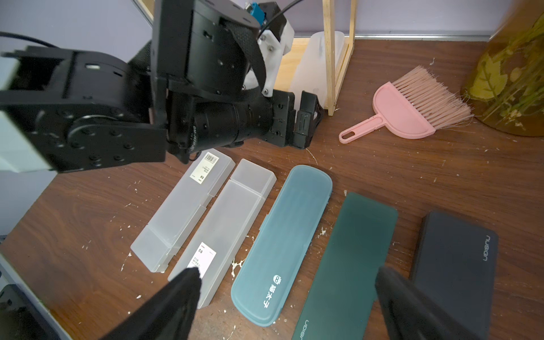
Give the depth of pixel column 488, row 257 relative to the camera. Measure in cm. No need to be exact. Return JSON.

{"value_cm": 21}

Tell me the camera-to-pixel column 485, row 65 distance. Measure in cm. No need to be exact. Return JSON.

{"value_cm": 28}

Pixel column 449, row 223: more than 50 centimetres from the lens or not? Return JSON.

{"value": false}

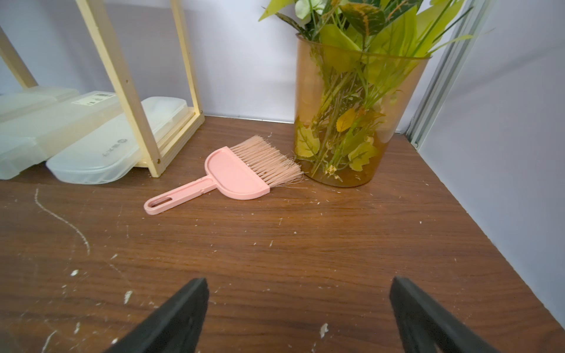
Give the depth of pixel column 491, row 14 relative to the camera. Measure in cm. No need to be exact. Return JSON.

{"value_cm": 33}

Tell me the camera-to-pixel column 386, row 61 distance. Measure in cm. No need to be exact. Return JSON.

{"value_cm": 20}

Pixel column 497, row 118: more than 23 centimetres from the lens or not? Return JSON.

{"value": true}

